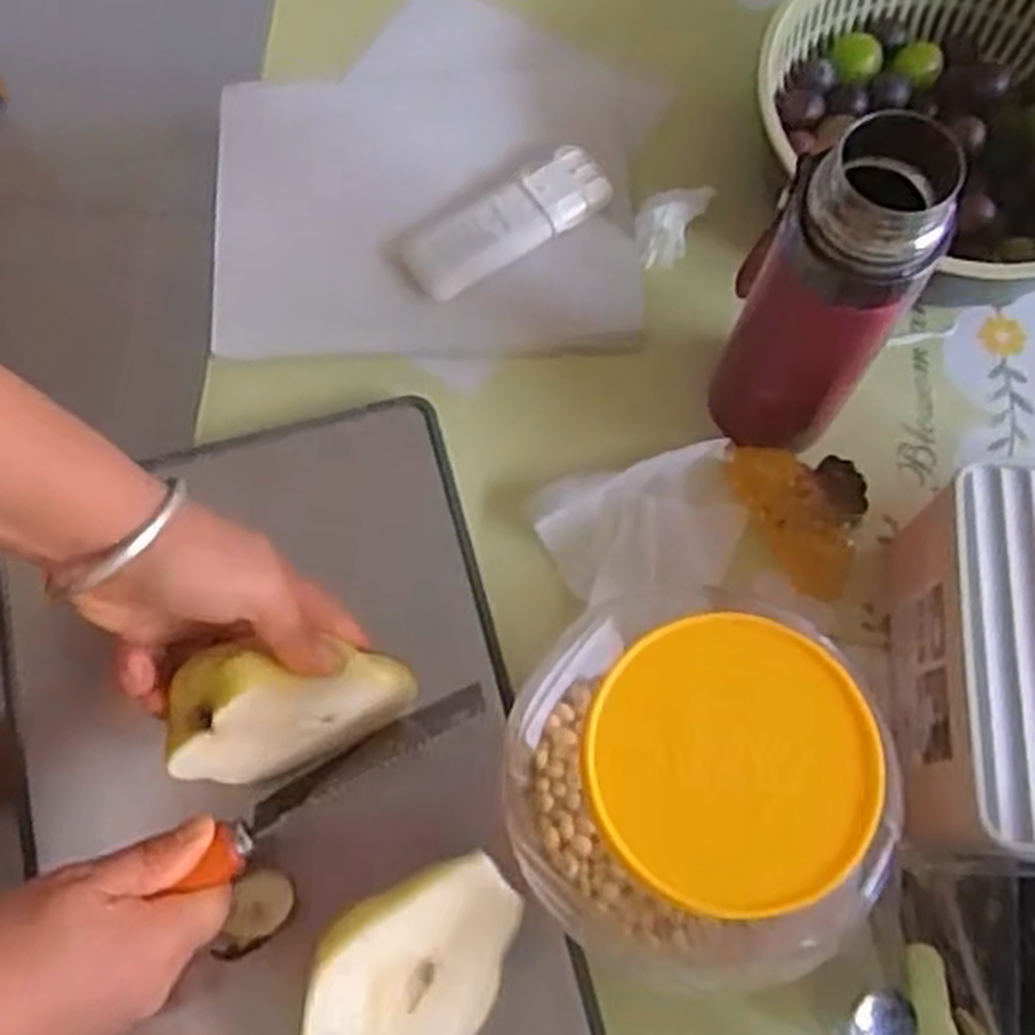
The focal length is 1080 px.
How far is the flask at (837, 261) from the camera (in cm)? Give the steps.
Edge pixels: (931, 118), (730, 441)
Actual size ≈ 17.8 cm
Apparent size = √((931 − 730)² + (441 − 118)²) = 380 px
Distance from the camera = focal length × actual size ÷ apparent size = 1080 × 17.8 ÷ 380 = 50.6 cm
